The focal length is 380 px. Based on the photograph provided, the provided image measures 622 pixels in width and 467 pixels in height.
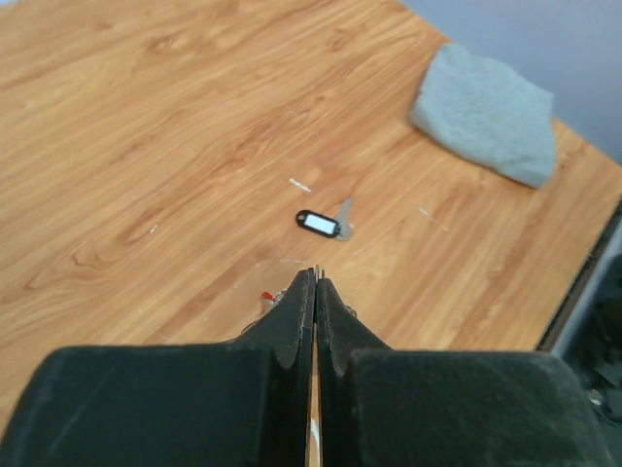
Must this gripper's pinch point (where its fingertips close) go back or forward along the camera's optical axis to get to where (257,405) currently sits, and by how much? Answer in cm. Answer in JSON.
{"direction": "back", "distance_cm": 11.3}

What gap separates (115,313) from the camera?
32.6cm

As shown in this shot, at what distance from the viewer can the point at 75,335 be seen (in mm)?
313

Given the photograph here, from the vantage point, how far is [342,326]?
0.307 feet

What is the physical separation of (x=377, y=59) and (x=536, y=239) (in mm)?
320

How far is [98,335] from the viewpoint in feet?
1.04

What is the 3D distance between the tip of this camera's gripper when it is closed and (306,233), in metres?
0.25

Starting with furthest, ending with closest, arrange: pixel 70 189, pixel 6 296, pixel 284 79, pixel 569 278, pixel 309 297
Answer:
pixel 284 79, pixel 569 278, pixel 70 189, pixel 6 296, pixel 309 297

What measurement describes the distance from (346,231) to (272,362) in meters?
0.36

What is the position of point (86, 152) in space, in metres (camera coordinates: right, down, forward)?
(-0.237, -0.087, 0.387)

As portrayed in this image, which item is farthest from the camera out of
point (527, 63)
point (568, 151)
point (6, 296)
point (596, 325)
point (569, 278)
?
point (527, 63)

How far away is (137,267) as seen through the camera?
34.7cm

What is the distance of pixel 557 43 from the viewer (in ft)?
1.79

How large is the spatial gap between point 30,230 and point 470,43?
0.67 m

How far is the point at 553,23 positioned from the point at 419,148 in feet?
0.96

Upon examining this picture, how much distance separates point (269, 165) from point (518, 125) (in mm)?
334

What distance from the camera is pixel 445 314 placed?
38.4 centimetres

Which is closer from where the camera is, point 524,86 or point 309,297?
point 309,297

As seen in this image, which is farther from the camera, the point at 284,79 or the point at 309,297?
the point at 284,79

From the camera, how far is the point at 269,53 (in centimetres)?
49.8

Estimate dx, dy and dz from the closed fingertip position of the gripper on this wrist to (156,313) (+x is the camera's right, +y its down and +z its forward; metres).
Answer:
(-0.140, 0.049, 0.183)

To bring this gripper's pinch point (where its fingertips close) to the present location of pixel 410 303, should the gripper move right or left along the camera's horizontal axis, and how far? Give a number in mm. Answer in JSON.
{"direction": "right", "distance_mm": 95}

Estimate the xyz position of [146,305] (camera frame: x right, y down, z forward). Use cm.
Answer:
(-15.1, 6.0, 33.4)

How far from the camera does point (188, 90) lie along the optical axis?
0.45m

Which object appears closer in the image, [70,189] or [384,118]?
[70,189]

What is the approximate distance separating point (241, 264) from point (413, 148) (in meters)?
0.26

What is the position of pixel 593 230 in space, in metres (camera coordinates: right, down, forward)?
(0.348, -0.009, 0.473)
